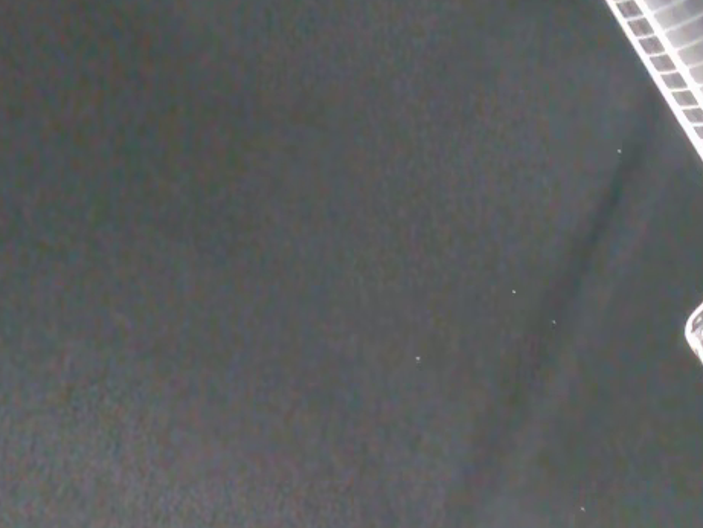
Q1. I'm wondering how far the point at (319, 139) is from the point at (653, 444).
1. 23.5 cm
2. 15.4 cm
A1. 2. 15.4 cm

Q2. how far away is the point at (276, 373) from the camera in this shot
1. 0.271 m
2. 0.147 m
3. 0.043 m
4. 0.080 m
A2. 1. 0.271 m

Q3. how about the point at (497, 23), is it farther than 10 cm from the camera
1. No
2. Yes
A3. 2. Yes

